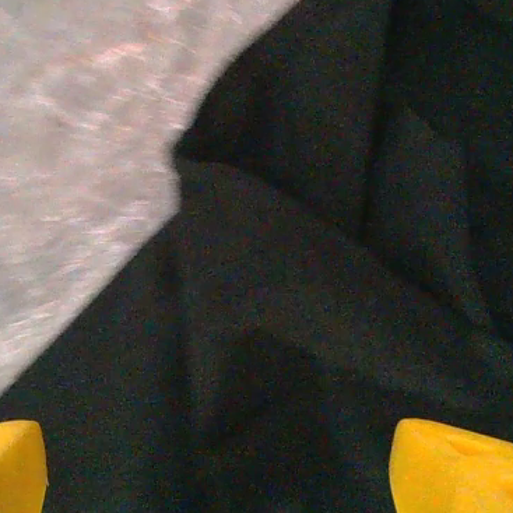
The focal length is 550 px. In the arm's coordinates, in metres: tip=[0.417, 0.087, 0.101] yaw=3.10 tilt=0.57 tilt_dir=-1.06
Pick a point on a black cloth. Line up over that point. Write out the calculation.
Black cloth: at (413, 231)
Spot straight below the gripper: (294, 364)
Error right in the image ≈ 0.033 m
Error up in the image ≈ 0.038 m
Image right, in the arm's axes = (cos(yaw), sin(yaw)) = (cos(3.10), sin(3.10)) = (-0.999, 0.042)
Image up, in the arm's axes = (-sin(yaw), cos(yaw)) = (-0.042, -0.999)
Move = error right × image right + error up × image up = 0.033 × (-0.999, 0.042) + 0.038 × (-0.042, -0.999) = (-0.035, -0.037) m
Goal = tip + move = (0.417, 0.087) + (-0.035, -0.037) = (0.382, 0.050) m
Distance to move = √((-0.035)² + (-0.037)²) = 0.051 m
Lined up to begin with (within 0.02 m)? 0.051 ≥ 0.02, so no
